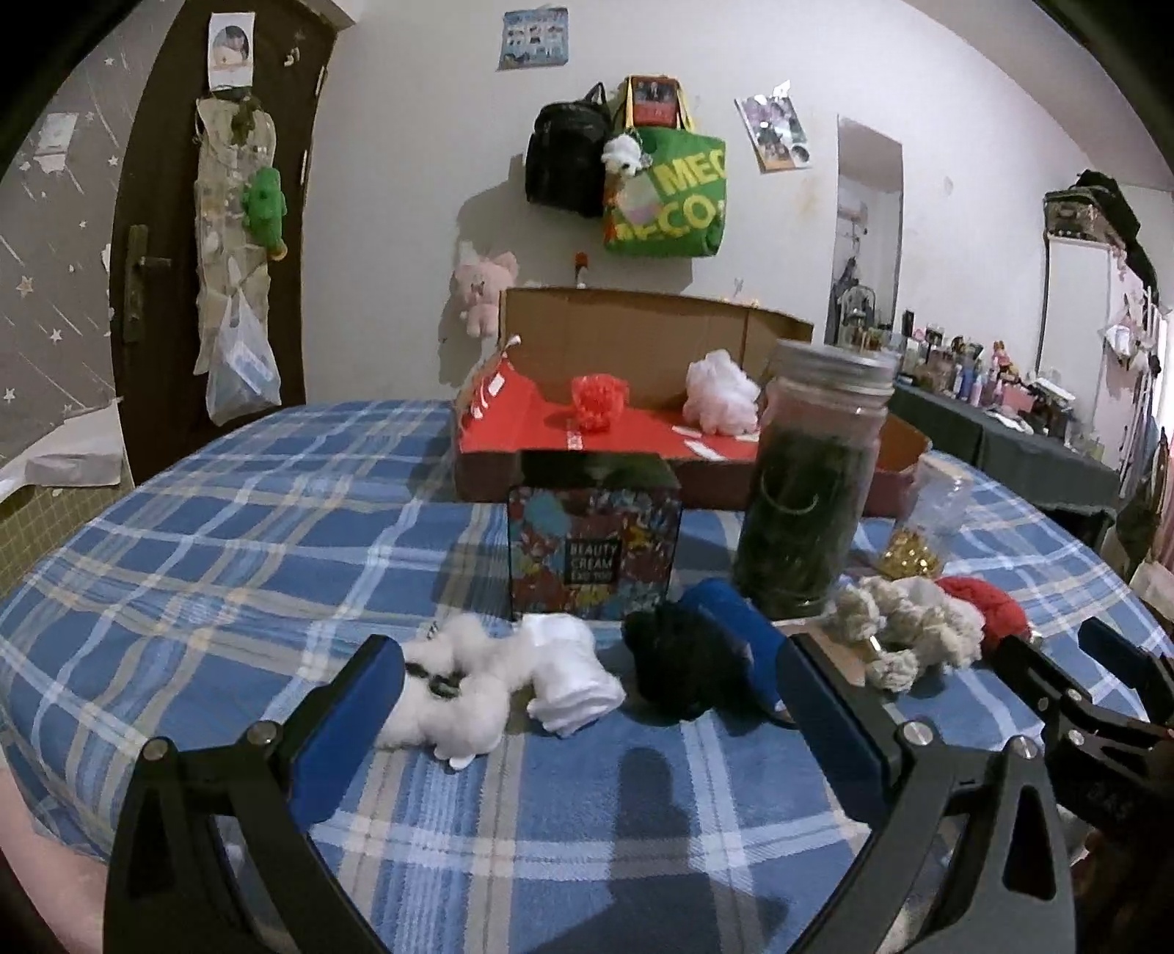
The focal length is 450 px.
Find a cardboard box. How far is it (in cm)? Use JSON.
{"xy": [593, 521], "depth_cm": 17.3}
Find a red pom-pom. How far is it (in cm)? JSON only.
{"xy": [601, 395], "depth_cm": 41.0}
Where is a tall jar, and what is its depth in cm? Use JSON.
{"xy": [825, 415], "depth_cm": 15.9}
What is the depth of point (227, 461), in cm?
32.8
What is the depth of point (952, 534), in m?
0.204
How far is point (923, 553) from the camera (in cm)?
21.3
